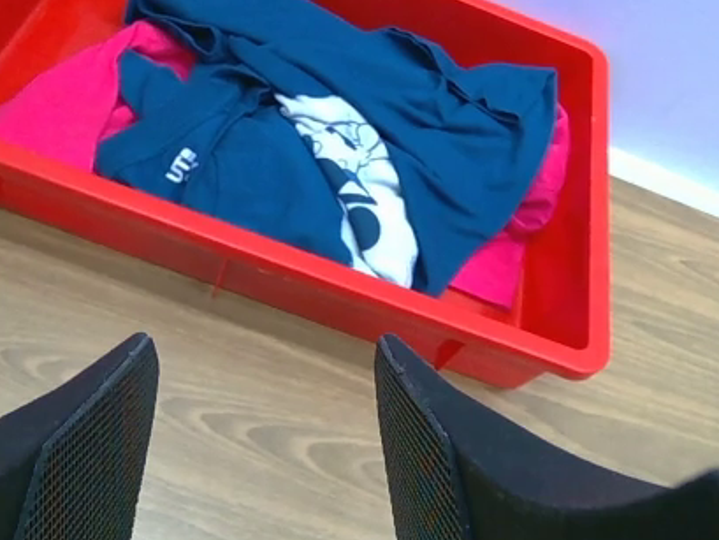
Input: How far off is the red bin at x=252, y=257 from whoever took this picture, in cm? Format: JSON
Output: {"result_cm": 35}
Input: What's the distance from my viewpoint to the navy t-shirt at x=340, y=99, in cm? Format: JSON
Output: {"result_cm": 46}
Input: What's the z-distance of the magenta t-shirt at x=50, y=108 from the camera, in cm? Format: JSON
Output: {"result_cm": 42}
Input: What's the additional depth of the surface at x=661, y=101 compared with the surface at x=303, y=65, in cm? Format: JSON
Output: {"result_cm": 11}
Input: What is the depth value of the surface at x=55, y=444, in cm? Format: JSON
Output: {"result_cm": 9}
